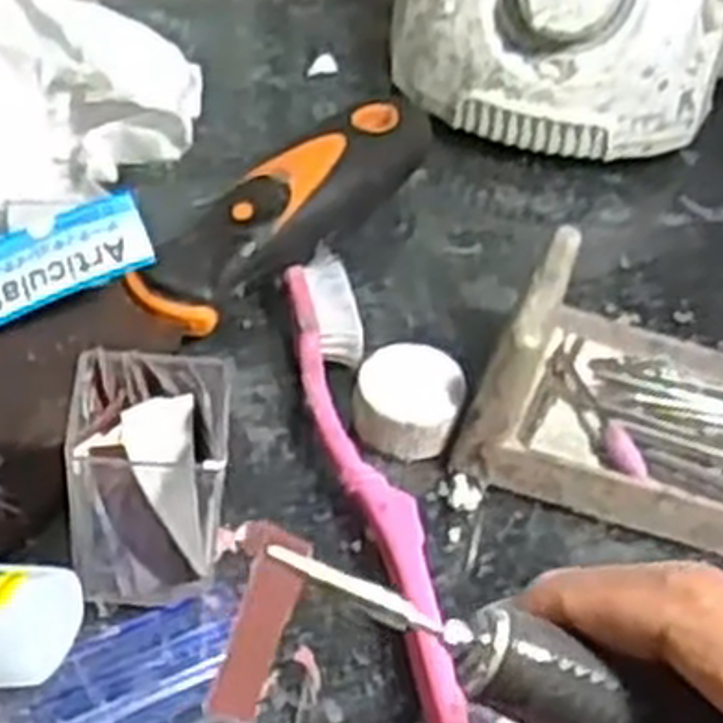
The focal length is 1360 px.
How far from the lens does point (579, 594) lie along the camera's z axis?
0.22 metres

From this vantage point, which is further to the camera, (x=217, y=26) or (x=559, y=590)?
(x=217, y=26)

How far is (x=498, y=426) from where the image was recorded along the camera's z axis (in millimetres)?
342

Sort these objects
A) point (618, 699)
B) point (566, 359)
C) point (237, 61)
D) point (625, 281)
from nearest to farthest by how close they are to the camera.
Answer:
1. point (618, 699)
2. point (566, 359)
3. point (625, 281)
4. point (237, 61)

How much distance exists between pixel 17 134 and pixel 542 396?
161 millimetres

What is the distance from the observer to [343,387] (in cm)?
36.4

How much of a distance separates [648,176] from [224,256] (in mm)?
155

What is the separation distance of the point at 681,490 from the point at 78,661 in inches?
6.05

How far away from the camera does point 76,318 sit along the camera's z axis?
36.7cm

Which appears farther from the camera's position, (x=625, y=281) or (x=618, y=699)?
(x=625, y=281)

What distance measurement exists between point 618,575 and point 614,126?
24.1cm

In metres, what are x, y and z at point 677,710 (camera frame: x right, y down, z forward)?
(0.051, 0.056, 0.220)

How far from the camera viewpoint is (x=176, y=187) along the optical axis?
0.43m

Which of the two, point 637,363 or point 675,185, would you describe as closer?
point 637,363

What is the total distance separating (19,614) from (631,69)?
258 millimetres

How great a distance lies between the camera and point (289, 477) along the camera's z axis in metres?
0.35

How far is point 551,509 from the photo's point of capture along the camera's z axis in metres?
0.35

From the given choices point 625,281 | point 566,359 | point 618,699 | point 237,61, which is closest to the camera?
point 618,699

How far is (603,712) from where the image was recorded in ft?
0.72

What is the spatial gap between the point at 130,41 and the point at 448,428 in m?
0.15

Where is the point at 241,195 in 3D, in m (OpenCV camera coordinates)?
(-0.034, -0.047, 0.388)

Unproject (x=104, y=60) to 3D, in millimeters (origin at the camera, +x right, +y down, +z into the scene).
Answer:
(-72, -84, 387)

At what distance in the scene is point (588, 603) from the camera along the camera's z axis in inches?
8.74
